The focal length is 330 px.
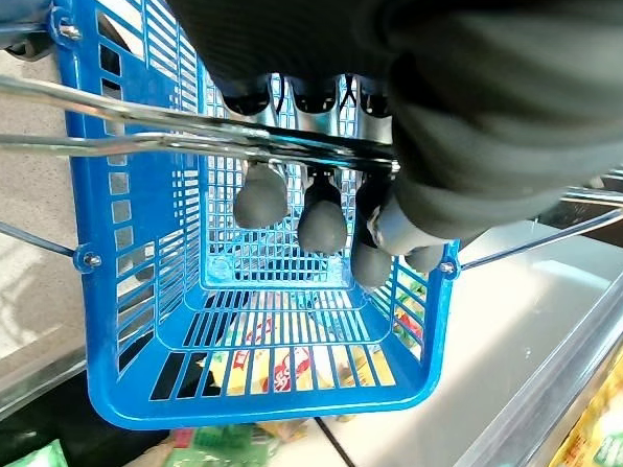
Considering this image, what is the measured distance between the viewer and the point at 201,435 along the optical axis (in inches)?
20.56

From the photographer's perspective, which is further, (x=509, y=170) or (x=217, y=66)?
(x=217, y=66)

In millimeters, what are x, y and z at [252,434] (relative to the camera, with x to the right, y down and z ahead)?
(-102, 348, 545)

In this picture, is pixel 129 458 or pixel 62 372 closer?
pixel 62 372

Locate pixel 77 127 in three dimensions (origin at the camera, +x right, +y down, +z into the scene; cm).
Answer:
(-9.4, -4.2, 13.8)

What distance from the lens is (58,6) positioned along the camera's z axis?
0.490 feet

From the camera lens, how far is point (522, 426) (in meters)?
0.272

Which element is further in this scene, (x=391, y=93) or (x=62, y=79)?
(x=62, y=79)

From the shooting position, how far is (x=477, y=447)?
0.265 metres

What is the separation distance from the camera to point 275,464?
0.573 meters

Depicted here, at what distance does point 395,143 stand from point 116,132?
0.568 feet

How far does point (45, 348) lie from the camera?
563mm

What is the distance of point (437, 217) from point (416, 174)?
0.038 ft

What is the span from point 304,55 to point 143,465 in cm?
66.4

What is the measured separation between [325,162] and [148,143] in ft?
0.192

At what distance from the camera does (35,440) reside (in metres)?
0.430

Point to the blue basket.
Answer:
[139, 395]

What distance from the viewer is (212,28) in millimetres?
72
